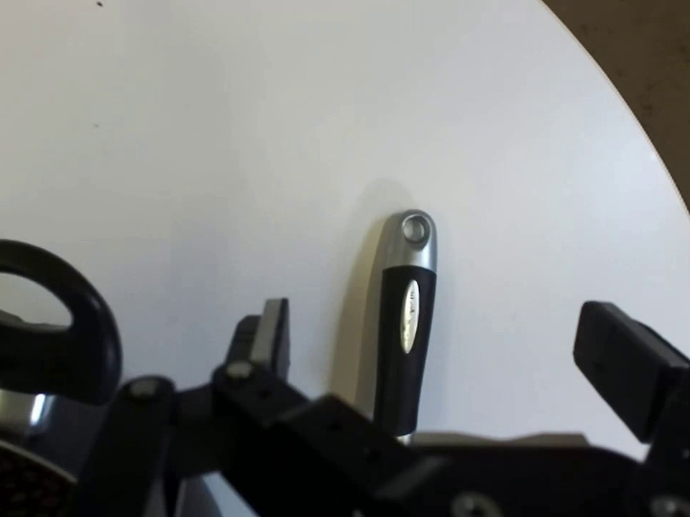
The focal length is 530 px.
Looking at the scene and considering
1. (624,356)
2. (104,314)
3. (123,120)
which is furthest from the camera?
(123,120)

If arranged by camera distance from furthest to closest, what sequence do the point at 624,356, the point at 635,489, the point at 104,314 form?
the point at 104,314 > the point at 624,356 > the point at 635,489

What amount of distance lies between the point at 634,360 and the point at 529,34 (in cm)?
25.2

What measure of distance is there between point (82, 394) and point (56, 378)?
0.011 metres

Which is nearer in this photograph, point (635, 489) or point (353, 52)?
point (635, 489)

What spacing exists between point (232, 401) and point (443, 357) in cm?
22.6

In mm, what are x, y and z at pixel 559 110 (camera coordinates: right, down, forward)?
(130, -90, 323)

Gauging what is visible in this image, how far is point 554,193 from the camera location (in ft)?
1.053

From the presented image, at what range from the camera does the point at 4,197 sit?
0.302 meters

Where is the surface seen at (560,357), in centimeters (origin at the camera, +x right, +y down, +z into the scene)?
(12.9, 5.9, 31.8)

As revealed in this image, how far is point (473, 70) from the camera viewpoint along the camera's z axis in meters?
0.320

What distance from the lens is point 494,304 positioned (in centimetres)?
31.7

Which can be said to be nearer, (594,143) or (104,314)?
(104,314)

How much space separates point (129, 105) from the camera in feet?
1.007

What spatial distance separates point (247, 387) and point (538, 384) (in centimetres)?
25.3

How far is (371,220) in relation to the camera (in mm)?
314

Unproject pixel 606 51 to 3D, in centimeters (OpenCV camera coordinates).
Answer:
(57.0, -45.3, 116.9)

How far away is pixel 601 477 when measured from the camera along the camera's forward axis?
9.0 centimetres

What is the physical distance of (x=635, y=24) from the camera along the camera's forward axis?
1.173m

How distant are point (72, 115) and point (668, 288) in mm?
369

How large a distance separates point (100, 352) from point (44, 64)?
20.3cm

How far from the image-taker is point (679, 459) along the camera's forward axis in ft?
0.282
